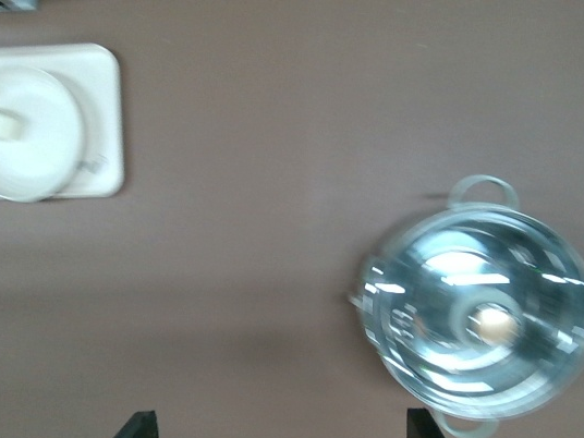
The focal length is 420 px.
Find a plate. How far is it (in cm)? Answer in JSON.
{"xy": [36, 153], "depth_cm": 64.2}
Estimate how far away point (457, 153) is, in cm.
58.5
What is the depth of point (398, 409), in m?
0.626
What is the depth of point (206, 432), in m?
0.659
